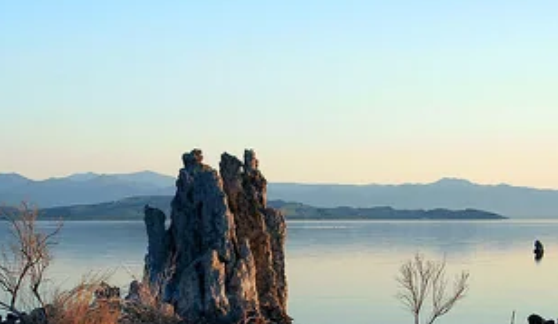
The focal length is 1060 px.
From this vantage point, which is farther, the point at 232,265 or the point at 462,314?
the point at 462,314

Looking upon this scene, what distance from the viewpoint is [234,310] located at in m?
33.3

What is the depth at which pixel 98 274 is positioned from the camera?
188ft

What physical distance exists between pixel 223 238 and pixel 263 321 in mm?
2891

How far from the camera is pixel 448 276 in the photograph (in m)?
60.0

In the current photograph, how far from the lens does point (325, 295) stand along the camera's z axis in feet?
158

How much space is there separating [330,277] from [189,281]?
26224 mm

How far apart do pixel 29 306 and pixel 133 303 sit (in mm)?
10317

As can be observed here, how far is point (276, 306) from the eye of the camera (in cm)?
3560

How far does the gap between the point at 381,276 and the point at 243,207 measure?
25.6 meters

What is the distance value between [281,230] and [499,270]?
33.7 meters

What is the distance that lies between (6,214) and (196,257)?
6.24 metres

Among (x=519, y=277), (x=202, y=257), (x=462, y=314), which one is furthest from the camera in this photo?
(x=519, y=277)

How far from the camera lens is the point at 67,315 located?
95.3 feet

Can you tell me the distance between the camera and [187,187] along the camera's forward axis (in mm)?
34930

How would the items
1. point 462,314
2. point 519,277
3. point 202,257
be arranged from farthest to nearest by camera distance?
point 519,277, point 462,314, point 202,257

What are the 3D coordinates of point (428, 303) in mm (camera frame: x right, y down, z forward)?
(6139, 5839, 44328)

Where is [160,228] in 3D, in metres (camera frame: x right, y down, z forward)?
(-4.11, 2.33, 36.69)

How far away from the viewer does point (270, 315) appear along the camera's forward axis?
35193 millimetres

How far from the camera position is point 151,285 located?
33.1 m

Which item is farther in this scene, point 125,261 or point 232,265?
point 125,261

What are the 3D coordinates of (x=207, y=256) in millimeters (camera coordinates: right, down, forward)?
(-2230, 2945, 33114)

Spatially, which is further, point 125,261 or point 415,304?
point 125,261
